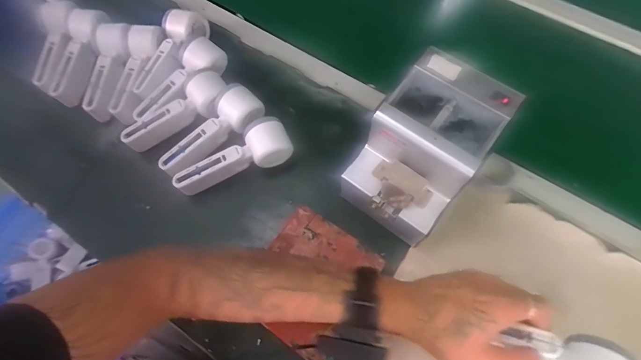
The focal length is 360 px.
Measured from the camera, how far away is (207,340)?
43.0 centimetres

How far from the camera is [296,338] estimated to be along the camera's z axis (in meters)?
0.396

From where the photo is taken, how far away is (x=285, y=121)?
55.0cm

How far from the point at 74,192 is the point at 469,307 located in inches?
22.57

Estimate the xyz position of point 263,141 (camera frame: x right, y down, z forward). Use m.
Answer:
(-0.078, -0.052, 0.483)

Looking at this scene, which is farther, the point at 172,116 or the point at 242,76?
the point at 242,76

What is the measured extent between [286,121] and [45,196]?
0.388 m

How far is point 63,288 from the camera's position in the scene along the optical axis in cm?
28.4

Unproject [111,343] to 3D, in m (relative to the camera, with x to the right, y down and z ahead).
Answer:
(-0.166, 0.130, 0.282)

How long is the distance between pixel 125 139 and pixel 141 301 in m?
0.278

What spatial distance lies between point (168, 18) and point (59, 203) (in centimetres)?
33.3

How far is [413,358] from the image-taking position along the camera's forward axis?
41.3 centimetres

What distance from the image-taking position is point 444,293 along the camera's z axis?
0.329m

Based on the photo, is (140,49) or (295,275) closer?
(295,275)

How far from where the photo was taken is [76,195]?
1.822 feet

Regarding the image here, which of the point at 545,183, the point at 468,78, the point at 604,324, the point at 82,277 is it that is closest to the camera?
the point at 82,277

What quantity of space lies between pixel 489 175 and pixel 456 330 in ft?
0.806

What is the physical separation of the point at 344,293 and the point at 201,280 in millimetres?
134

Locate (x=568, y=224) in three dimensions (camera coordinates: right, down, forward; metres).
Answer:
(0.329, 0.059, 0.471)

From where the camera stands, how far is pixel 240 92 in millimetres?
506

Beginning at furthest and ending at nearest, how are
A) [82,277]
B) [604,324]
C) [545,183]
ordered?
[545,183] → [604,324] → [82,277]

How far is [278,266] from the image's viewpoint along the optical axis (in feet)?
1.156

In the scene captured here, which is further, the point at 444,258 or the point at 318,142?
the point at 318,142
